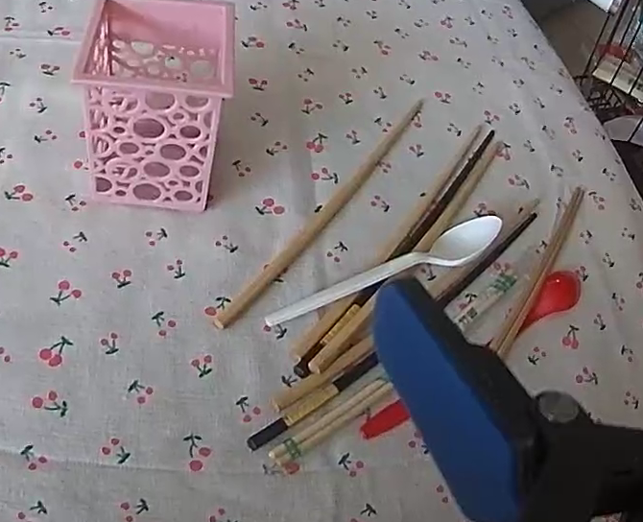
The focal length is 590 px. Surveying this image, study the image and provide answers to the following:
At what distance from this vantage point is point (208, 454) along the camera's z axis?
27.1cm

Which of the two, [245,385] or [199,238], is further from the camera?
[199,238]

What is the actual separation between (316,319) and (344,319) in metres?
0.015

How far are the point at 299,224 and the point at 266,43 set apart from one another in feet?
0.547

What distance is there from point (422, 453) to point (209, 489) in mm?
108

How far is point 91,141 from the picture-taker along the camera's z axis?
0.927ft

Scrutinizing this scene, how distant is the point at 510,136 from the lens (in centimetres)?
44.4

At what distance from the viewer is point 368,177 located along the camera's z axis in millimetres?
387

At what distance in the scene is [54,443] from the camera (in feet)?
0.820

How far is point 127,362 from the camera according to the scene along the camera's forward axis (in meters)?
0.283

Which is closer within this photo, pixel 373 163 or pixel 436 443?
pixel 436 443

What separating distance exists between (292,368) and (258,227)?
89mm

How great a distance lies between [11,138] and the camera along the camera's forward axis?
0.330m

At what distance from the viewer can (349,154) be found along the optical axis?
395mm

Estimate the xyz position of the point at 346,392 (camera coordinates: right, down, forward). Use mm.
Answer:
(16, 69, 307)

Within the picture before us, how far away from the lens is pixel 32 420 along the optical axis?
9.92 inches

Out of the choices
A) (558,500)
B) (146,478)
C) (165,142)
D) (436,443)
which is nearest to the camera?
(558,500)

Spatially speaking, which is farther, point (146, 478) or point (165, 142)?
point (165, 142)

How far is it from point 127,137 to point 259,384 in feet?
0.471

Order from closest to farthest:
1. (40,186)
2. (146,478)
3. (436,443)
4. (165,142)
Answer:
1. (436,443)
2. (146,478)
3. (165,142)
4. (40,186)

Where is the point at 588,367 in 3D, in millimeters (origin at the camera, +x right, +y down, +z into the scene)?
(172, 74, 343)

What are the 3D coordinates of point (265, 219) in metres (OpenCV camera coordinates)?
(-0.034, -0.025, 0.350)

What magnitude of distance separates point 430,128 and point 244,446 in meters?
0.264
